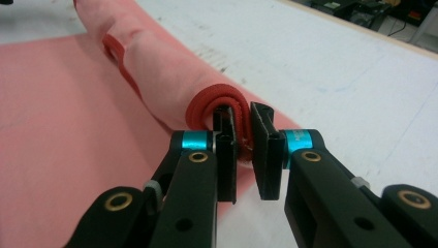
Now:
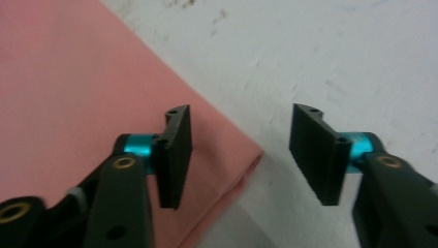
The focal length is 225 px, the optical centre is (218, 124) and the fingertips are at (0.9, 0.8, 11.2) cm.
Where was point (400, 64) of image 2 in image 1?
[350, 126]
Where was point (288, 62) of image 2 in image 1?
[284, 115]
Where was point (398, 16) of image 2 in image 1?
[349, 99]
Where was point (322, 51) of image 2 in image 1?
[305, 111]
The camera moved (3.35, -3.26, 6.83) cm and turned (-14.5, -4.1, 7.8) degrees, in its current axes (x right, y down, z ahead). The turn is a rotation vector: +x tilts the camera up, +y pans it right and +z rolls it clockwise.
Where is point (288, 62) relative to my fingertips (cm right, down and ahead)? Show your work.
In image 1: (284, 115)
Lens distortion: small, but the point shifts too little to triangulate reliably
Depth by eye ≈ 14.2 cm
Right of the camera = (x − centre x) × depth ÷ focal length = (288 − 218) × 14.2 ÷ 225 = 4.4 cm
Down from the camera = (y − centre y) × depth ÷ focal length = (62 − 124) × 14.2 ÷ 225 = -3.9 cm
Offset = (right, down, depth) − fingertips = (4.4, -3.9, 14.2) − (0.9, 0.8, 11.2) = (3.5, -4.7, 3.0) cm
Would closing now pinch that exact spot? no
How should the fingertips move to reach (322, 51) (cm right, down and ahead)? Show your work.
In image 1: (305, 111)
Lens distortion: small, but the point shifts too little to triangulate reliably
Depth by eye ≈ 14.4 cm
Right of the camera = (x − centre x) × depth ÷ focal length = (322 − 218) × 14.4 ÷ 225 = 6.7 cm
Down from the camera = (y − centre y) × depth ÷ focal length = (51 − 124) × 14.4 ÷ 225 = -4.7 cm
Offset = (right, down, depth) − fingertips = (6.7, -4.7, 14.4) − (0.9, 0.8, 11.2) = (5.8, -5.5, 3.2) cm
Would closing now pinch that exact spot? no
